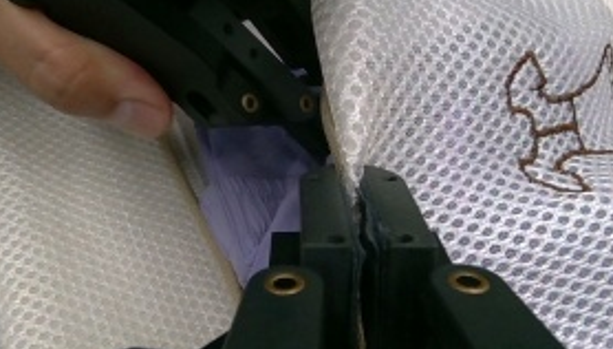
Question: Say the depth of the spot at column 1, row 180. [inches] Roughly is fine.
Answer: about 7 in

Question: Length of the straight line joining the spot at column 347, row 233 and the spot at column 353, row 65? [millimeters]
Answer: about 55 mm

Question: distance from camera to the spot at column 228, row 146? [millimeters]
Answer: about 189 mm

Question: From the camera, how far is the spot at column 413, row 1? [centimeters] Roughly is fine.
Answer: about 15 cm

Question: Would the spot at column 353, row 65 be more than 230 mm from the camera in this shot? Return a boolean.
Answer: false

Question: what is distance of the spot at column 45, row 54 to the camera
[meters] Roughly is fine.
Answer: about 0.11 m

